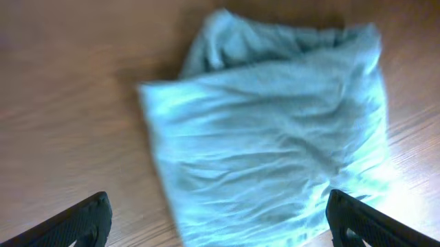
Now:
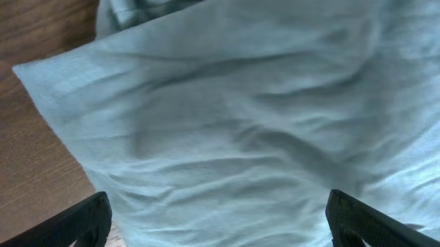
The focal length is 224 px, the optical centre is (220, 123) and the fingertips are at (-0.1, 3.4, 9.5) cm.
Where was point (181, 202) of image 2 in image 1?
[231, 182]
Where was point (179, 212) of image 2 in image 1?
[228, 189]
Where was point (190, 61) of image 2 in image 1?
[255, 94]
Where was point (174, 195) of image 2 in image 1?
[228, 177]
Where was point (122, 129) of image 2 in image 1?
[209, 131]
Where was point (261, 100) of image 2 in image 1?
[290, 119]
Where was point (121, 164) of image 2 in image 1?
[199, 154]
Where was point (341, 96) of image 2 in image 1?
[329, 120]
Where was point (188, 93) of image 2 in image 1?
[251, 112]
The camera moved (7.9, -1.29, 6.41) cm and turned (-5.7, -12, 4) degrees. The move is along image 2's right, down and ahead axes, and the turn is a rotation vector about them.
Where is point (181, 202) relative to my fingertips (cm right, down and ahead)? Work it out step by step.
Match in image 1: (231, 182)
Lens distortion: small
Corrected for the turn = (231, 182) rotated by (5.7, 12, -4) degrees = (282, 158)
Parallax in x = 282 - 181 = 101 px
Pixels from centre = 282 - 220 = 62 px
Depth = (focal length * move right - pixels from centre * move ahead) / parallax = (224 * 7.9 - 62 * 6.41) / 101 = (1769.6 - 397.42) / 101 = 1372.18 / 101 = 13.6 cm
Right of the camera = (x - centre x) * depth / focal length = (181 - 220) * 13.6 / 224 = -2.4 cm
Down from the camera = (y - centre y) * depth / focal length = (202 - 123) * 13.6 / 224 = 4.8 cm
Offset = (right, down, depth) - fingertips = (-2.4, 4.8, 13.6) - (-0.1, 3.4, 9.5) = (-2.3, 1.4, 4.1) cm
Between the fingers? no
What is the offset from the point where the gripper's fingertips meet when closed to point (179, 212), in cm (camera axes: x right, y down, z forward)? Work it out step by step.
Match in image 1: (228, 189)
Lens distortion: small
Corrected for the turn = (228, 189) rotated by (5.7, 12, -4) degrees = (279, 165)
Parallax in x = 279 - 179 = 100 px
Pixels from centre = 279 - 220 = 59 px
Depth = (focal length * move right - pixels from centre * move ahead) / parallax = (224 * 7.9 - 59 * 6.41) / 100 = (1769.6 - 378.19) / 100 = 1391.41 / 100 = 13.9 cm
Right of the camera = (x - centre x) * depth / focal length = (179 - 220) * 13.9 / 224 = -2.5 cm
Down from the camera = (y - centre y) * depth / focal length = (212 - 123) * 13.9 / 224 = 5.5 cm
Offset = (right, down, depth) - fingertips = (-2.5, 5.5, 13.9) - (-0.1, 3.4, 9.5) = (-2.4, 2.1, 4.4) cm
Between the fingers? no
